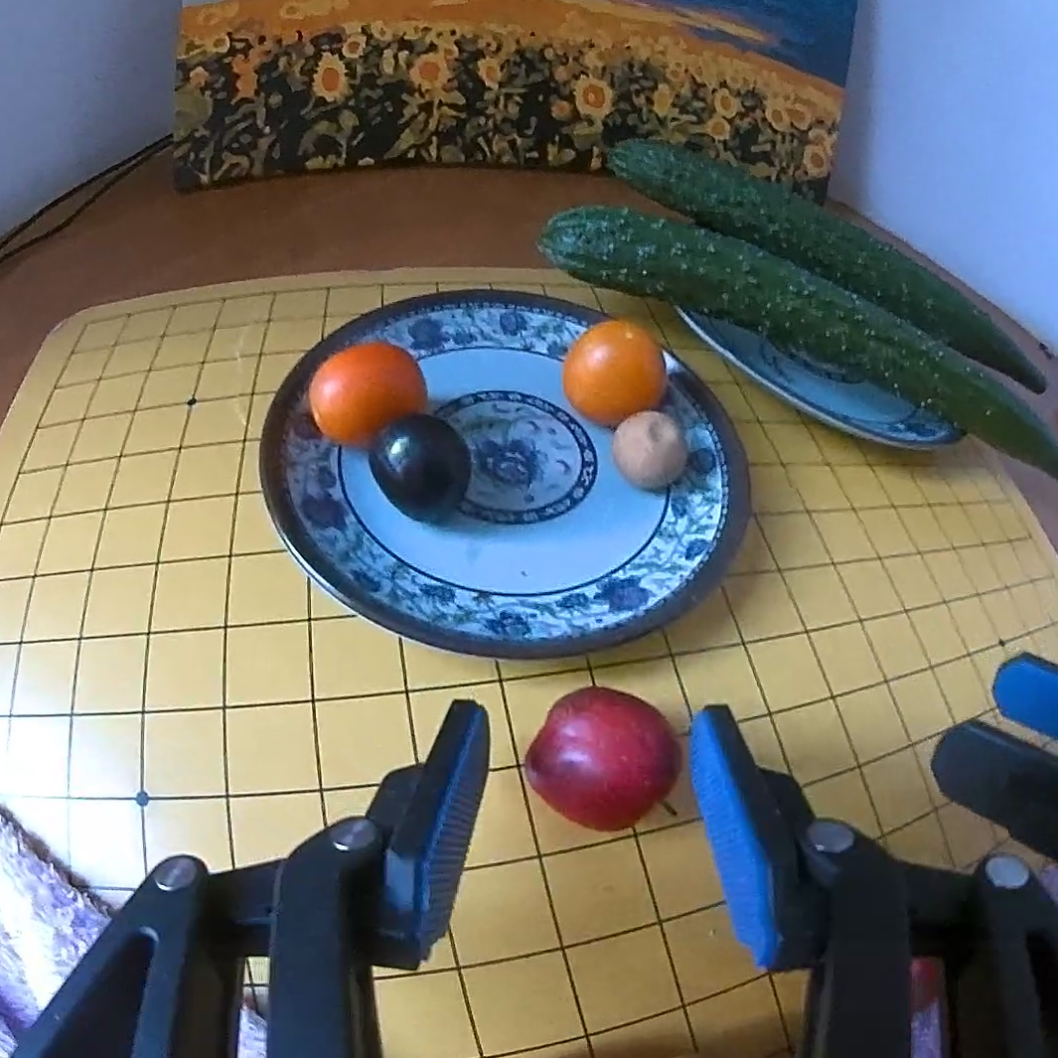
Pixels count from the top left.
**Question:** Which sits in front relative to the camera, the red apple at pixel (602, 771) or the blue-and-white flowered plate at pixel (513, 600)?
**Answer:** The red apple.

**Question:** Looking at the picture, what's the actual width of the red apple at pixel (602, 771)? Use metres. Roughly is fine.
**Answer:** 0.03 metres.

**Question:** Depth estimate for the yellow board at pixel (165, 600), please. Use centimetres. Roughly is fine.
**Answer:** 14 centimetres.

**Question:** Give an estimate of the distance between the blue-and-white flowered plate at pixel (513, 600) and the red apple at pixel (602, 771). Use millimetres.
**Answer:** 57 millimetres.

